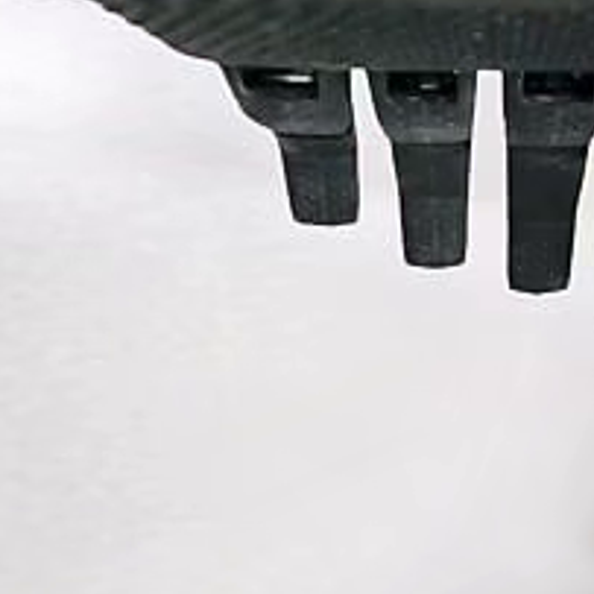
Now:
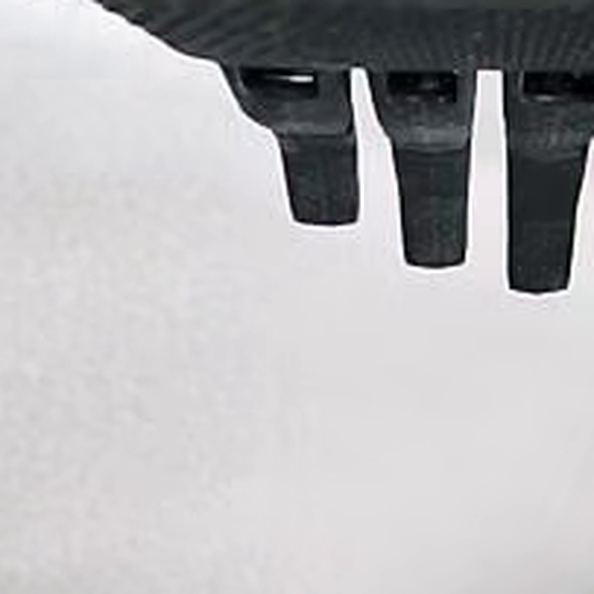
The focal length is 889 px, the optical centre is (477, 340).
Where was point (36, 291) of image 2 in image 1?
out of view
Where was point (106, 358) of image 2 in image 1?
out of view
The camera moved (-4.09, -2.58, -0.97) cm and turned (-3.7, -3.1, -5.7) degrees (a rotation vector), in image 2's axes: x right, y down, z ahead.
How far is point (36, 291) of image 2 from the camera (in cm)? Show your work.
In image 1: out of view, so can't triangulate
Depth ~ 60.4 cm
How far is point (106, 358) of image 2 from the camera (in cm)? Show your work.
In image 1: out of view, so can't triangulate
Depth ~ 66.1 cm
